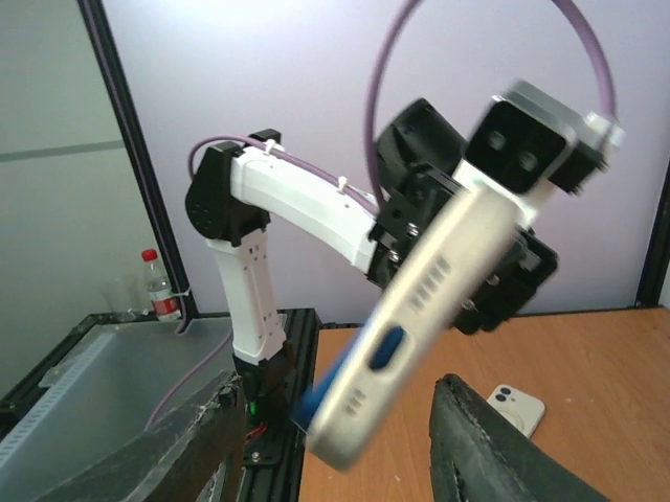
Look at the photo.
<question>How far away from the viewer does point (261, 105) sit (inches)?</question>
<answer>around 30 inches</answer>
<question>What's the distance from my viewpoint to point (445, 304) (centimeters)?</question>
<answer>around 8 centimeters</answer>
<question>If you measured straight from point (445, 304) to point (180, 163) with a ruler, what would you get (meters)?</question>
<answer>around 0.82 meters</answer>
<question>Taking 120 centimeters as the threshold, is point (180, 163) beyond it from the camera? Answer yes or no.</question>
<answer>no</answer>
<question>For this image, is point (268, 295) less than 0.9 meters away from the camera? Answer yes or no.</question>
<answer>yes</answer>
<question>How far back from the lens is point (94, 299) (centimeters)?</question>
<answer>around 106 centimeters</answer>
